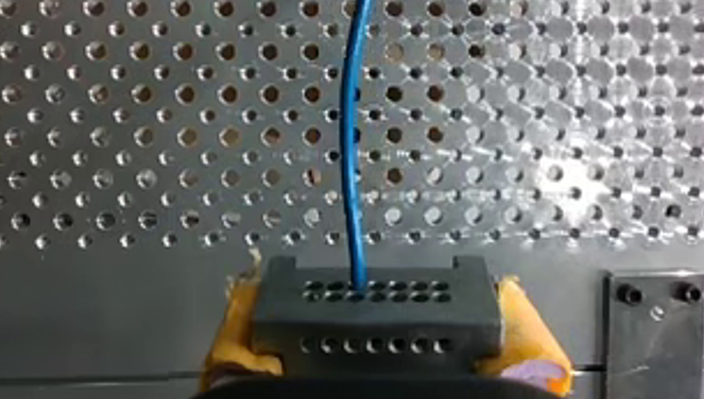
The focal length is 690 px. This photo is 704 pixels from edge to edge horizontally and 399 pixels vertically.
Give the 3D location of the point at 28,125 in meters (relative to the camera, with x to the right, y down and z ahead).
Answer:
(-0.152, -0.035, 0.333)

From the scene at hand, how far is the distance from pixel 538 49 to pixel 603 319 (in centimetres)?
14.0

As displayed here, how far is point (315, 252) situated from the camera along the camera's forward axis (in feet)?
1.128

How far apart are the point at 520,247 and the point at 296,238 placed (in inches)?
4.42

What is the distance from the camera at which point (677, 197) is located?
1.136 feet

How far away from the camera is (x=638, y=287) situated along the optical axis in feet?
1.133

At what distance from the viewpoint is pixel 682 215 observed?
34.8 centimetres

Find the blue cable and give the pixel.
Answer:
(349, 130)

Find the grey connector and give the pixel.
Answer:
(375, 303)

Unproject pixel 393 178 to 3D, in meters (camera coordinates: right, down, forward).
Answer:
(0.021, -0.010, 0.344)

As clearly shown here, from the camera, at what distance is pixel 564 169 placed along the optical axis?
343 mm

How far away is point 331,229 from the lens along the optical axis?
0.343 m

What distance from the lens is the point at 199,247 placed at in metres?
0.342

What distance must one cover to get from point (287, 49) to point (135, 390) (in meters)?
0.185

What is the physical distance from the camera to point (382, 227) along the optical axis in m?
0.343

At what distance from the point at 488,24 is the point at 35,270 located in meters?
0.249
